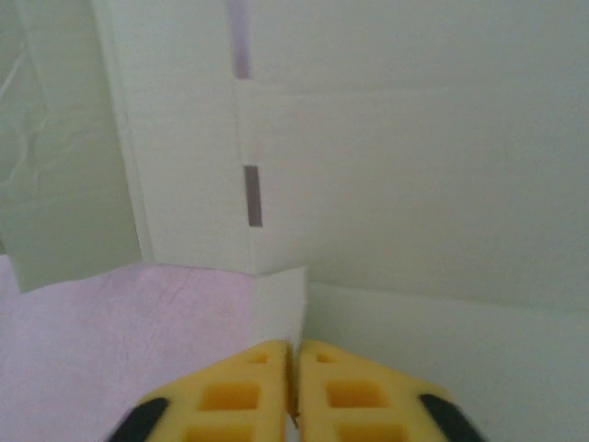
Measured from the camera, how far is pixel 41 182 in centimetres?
12.1

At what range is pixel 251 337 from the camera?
4.63 inches

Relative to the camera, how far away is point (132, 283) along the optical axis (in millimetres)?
139

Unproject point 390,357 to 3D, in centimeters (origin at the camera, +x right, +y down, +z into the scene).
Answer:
(2.9, 3.9, 10.4)

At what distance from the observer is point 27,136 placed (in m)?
0.118

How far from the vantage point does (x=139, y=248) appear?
142 millimetres

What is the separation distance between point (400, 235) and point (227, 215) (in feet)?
0.192

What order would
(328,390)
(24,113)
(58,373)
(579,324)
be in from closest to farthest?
(328,390) → (579,324) → (24,113) → (58,373)

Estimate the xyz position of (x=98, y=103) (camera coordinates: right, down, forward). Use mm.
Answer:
(-69, -43, 131)

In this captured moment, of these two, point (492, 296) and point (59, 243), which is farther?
point (59, 243)

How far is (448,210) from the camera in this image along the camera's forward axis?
10.2cm

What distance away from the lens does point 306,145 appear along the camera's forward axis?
0.371ft

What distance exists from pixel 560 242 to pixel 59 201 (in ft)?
0.509

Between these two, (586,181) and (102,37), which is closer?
(586,181)

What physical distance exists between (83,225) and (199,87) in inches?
2.55

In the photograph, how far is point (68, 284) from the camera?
14.8 cm

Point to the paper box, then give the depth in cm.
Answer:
(414,138), 10.3 cm

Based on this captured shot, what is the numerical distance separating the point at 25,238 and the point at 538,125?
159mm
